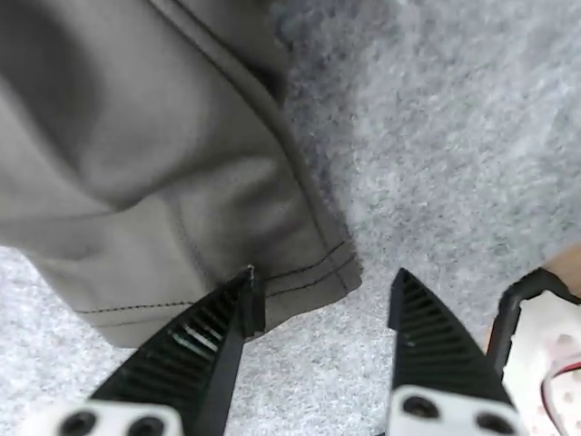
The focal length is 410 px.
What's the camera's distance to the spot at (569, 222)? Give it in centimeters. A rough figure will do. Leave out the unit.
13

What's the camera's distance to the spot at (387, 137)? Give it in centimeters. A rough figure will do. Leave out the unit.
12

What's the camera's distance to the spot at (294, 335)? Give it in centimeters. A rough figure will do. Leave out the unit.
15

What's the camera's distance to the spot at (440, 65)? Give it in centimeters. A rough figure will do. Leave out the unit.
11

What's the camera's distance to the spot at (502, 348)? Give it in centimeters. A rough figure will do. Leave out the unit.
15

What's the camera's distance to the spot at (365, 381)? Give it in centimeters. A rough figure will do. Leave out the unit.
16

